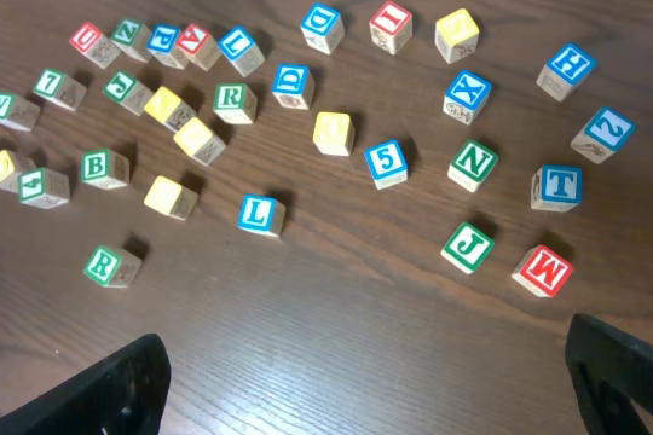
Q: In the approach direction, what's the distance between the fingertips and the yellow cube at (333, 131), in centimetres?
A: 28.1 cm
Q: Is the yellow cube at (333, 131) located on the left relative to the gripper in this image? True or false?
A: True
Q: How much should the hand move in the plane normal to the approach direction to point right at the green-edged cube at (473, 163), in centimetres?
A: Right 9.7 cm, down 2.5 cm
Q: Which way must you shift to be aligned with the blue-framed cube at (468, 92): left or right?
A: Right
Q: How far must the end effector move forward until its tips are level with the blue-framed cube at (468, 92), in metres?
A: 0.283 m
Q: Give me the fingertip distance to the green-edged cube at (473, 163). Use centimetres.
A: 26.4 cm
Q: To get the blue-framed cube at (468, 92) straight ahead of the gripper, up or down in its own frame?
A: Up
